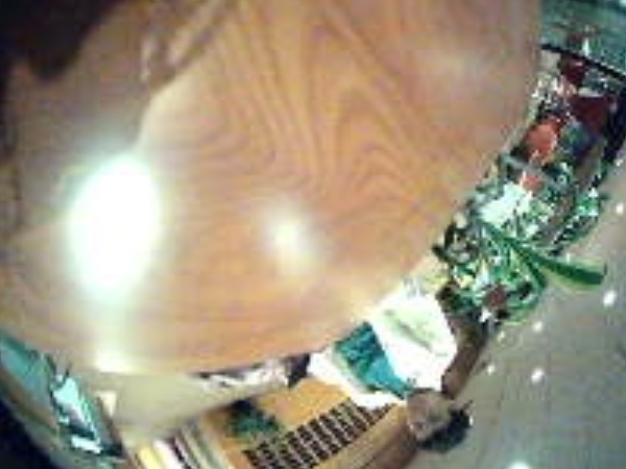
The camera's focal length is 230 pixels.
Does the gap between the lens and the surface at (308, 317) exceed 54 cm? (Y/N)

N

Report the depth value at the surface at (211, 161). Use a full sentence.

Along the camera's viewing axis, the surface at (211, 161) is 9.1 cm out.

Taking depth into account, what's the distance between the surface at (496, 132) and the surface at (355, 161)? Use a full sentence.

The direct distance between the surface at (496, 132) and the surface at (355, 161) works out to 26.3 cm.

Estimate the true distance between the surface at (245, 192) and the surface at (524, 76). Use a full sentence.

The estimated distance from the surface at (524, 76) to the surface at (245, 192) is 38.3 cm.

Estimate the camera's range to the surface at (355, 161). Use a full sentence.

As far as I can tell, the surface at (355, 161) is 13.3 cm from the camera.

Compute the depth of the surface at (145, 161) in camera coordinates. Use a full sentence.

As far as I can tell, the surface at (145, 161) is 7.7 cm from the camera.

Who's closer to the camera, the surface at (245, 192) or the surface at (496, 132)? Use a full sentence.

When the surface at (245, 192) and the surface at (496, 132) are compared by distance to the camera, the closer is the surface at (245, 192).

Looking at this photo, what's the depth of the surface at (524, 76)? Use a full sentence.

Along the camera's viewing axis, the surface at (524, 76) is 19.1 cm out.

